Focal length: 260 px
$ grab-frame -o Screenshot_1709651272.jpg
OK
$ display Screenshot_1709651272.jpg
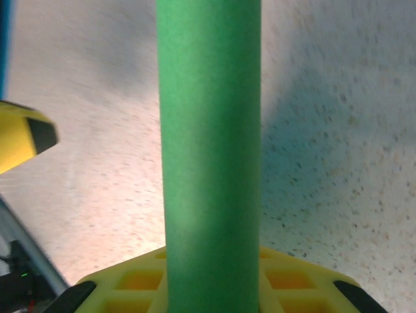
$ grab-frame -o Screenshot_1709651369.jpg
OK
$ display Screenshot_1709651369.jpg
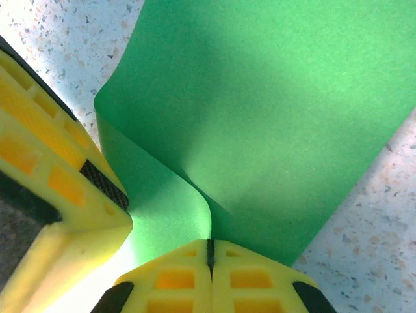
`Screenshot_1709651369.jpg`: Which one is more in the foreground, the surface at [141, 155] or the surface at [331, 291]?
surface at [331, 291]
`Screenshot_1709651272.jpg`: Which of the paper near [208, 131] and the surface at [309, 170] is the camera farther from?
surface at [309, 170]
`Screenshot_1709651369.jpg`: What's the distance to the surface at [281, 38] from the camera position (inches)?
3.2
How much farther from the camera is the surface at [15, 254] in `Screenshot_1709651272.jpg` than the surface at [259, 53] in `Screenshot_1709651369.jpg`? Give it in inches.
15.2
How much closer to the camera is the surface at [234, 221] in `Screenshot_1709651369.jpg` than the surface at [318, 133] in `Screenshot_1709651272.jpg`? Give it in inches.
3.2
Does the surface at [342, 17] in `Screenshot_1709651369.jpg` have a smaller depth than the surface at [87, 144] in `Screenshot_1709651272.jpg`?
yep
